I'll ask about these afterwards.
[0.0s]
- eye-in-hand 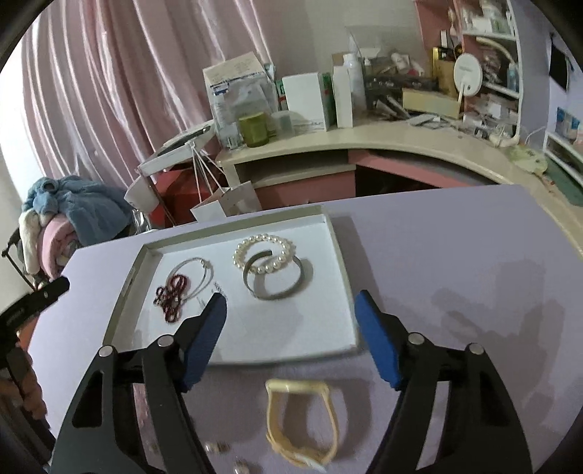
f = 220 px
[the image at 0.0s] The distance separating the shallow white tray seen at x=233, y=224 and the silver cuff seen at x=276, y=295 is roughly 13 cm.
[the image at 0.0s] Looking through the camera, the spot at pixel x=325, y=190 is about 69 cm away.
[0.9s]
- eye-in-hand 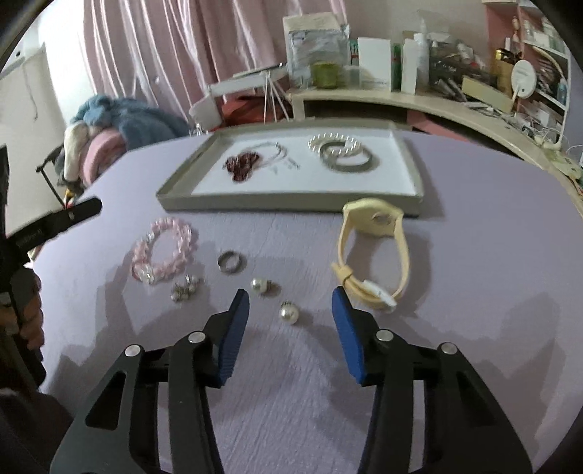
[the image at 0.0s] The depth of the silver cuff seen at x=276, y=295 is 23 cm.
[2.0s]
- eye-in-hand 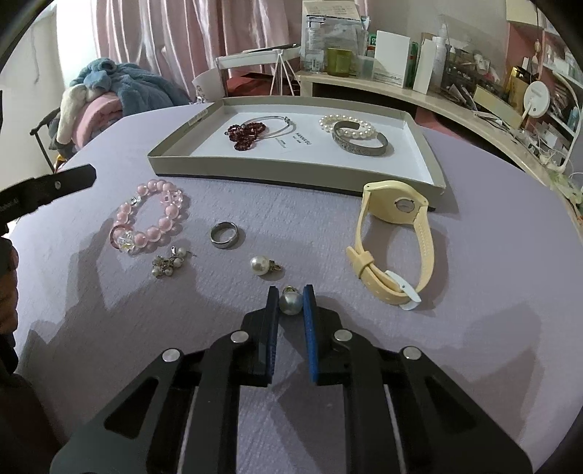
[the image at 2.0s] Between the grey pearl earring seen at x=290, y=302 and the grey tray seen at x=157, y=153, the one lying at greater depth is the grey tray.
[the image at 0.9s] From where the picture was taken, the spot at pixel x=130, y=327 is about 15 cm away.
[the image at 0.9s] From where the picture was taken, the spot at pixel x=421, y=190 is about 17 cm away.
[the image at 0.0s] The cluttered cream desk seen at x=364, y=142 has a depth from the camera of 53 cm.
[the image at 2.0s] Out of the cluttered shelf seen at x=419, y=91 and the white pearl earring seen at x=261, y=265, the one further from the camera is the cluttered shelf.
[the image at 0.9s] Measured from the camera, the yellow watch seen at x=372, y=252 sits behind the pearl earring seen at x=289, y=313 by 3 cm.
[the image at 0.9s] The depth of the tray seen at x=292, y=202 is 21 cm.
